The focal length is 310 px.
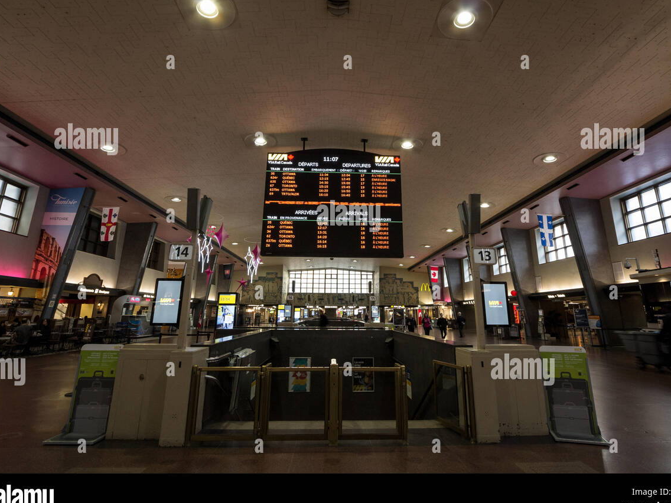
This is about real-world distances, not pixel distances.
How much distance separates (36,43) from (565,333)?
72.6ft

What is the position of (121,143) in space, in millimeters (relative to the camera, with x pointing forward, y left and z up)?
(8547, 5677, 2901)

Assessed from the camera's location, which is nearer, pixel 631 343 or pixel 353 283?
pixel 631 343

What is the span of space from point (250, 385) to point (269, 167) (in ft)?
14.6

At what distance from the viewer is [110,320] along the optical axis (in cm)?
1553

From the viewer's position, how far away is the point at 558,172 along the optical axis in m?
9.99

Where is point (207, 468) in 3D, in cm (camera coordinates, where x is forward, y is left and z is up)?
(286, 112, -190)

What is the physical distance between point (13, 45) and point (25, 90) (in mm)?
1487

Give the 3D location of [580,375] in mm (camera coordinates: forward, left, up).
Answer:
(3798, -3051, -1530)

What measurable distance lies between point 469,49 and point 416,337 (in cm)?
566

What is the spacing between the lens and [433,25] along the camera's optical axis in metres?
4.67

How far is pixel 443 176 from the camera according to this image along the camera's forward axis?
33.4 ft

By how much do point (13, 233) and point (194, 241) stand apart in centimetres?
1180

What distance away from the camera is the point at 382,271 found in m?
32.6

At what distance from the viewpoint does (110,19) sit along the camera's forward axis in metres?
4.81

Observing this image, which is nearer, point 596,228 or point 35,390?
point 35,390

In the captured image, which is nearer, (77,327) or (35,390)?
(35,390)

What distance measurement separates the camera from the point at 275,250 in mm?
6518

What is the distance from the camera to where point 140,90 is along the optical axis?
641cm

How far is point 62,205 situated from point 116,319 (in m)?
6.20

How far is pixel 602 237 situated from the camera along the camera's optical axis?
41.7 feet
